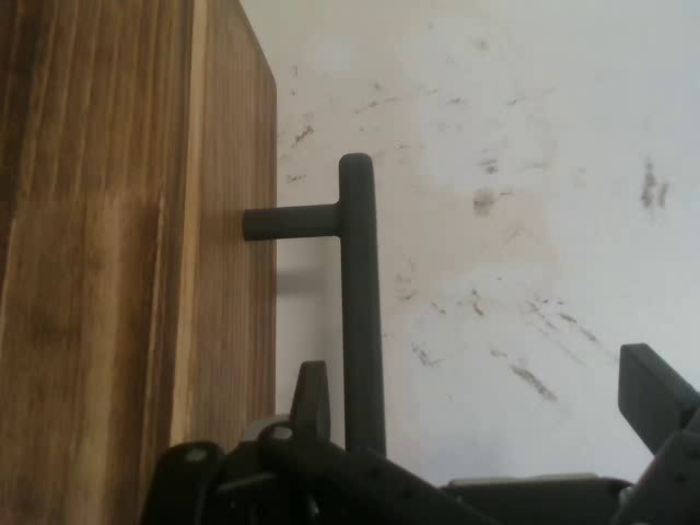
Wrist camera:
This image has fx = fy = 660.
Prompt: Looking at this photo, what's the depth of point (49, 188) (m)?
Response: 0.210 meters.

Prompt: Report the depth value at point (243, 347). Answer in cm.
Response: 26.5 centimeters.

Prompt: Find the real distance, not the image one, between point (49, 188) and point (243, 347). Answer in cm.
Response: 9.5 centimeters.

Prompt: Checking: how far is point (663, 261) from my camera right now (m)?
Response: 0.315 meters.

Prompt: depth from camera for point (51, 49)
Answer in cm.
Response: 22.7 centimeters.

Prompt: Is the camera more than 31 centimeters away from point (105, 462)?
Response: No.

